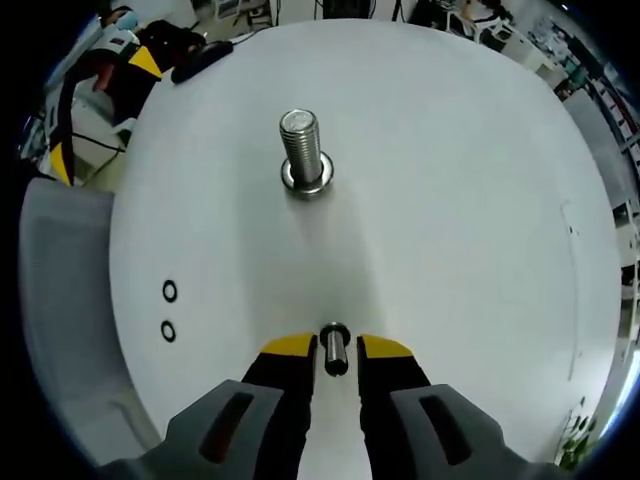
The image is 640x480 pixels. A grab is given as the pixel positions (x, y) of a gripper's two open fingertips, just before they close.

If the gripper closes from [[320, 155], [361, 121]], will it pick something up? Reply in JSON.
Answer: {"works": false, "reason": "finger_hits_object"}

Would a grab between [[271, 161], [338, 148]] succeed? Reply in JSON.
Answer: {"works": true}

